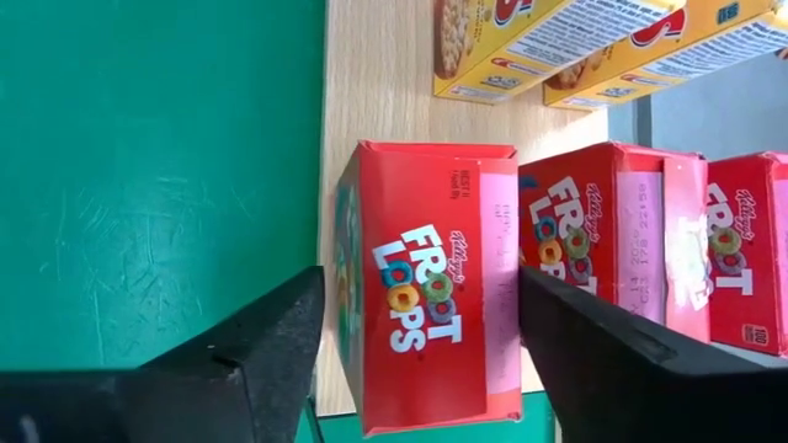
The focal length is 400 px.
How far to the side of the end effector does the pink cereal box seen at (425, 286) lie? In millimetres, please. Tell me briefly.
Maybe 3 mm left.

What's the depth to the pink cereal box seen at (425, 286)? In millimetres, please. Tell me briefly.
About 88 mm.

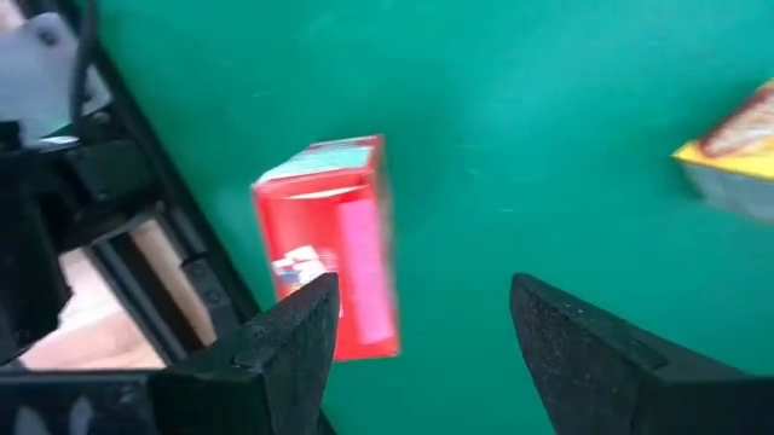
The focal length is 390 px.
How far to the side of the end effector does the pink cereal box seen at (333, 248) lie? In millimetres, please. Tell me briefly.
Maybe 30 mm left.

What's the depth to the pink cereal box seen at (333, 248)? In millimetres, please. Tell me briefly.
About 132 mm.

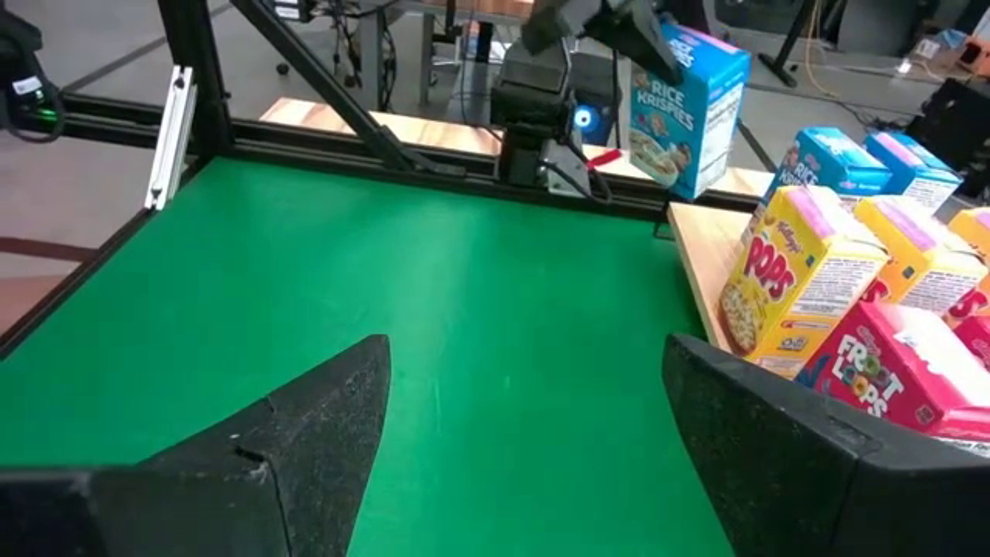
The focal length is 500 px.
How far to the side of the end effector does the pink boxes seen at (913, 373) lie? In millimetres, please. Tell me briefly.
Maybe 179 mm right.

What's the depth to the pink boxes seen at (913, 373)? In millimetres, please. Tell me briefly.
About 223 mm.

